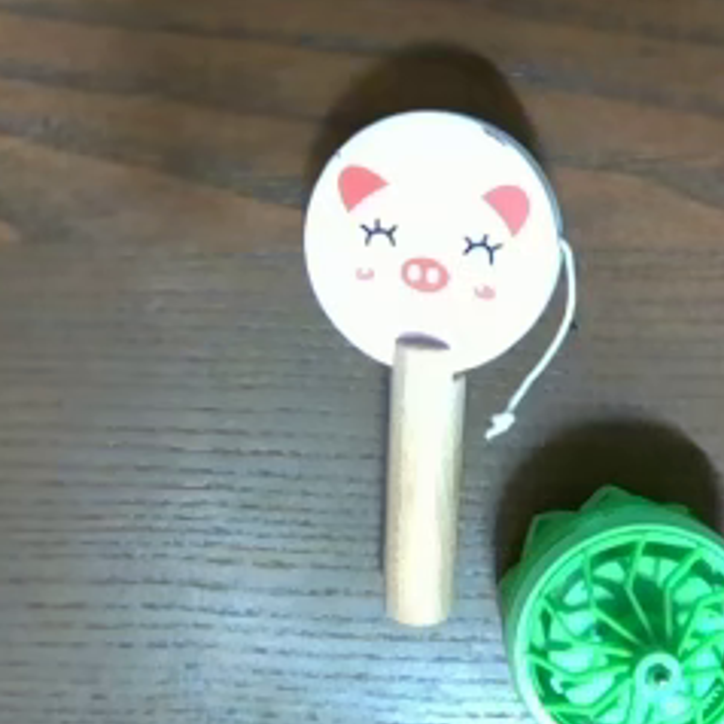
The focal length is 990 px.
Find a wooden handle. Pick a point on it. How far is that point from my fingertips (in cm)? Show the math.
Where the fingertips would meet: pixel (395, 665), depth: about 9.5 cm
Wooden handle: pixel (430, 387), depth: about 19.1 cm
Forward = object depth - fingertip depth = 19.1 - 9.5 = 9.6 cm
Right of the fingertips: about 0.6 cm
Down from the fingertips: about -2.0 cm
Total distance = sqrt(forward^2 + right^2 + down^2) = sqrt(9.6^2 + 0.6^2 + (-2.0)^2) = 9.8 cm
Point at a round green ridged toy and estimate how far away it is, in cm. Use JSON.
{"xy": [631, 603], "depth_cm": 19.1}
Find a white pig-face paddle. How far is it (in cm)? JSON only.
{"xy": [436, 250], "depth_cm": 18.8}
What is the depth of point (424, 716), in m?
0.220
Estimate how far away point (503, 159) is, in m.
0.181
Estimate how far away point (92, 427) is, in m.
0.210
